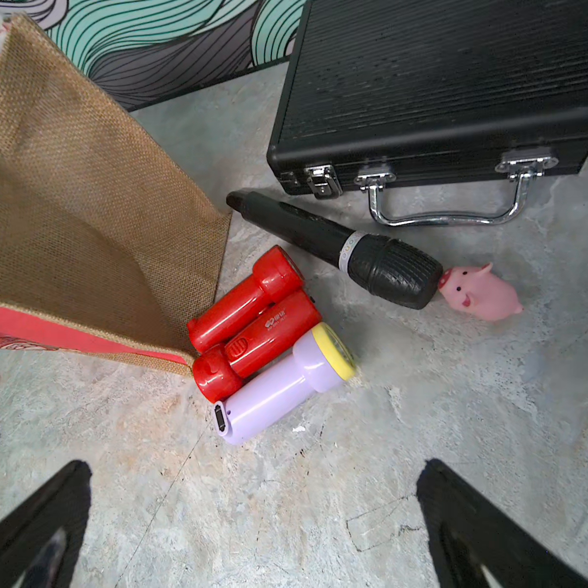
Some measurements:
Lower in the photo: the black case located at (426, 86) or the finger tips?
The finger tips.
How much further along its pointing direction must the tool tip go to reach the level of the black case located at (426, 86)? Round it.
24 cm.
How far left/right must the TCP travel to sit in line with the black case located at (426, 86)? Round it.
Right: 14 cm.
